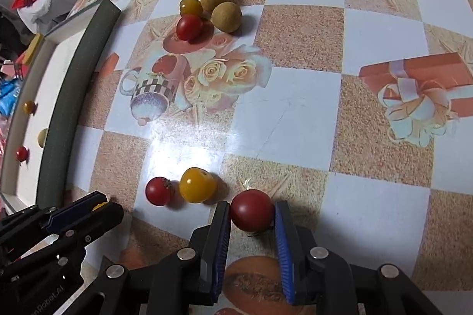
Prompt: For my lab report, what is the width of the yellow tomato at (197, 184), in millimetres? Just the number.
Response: 22

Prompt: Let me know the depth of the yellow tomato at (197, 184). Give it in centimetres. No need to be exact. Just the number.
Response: 13

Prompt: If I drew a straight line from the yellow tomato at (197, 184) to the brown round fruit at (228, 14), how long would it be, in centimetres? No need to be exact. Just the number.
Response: 12

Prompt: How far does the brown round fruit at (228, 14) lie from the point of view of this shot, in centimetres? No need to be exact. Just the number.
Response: 16

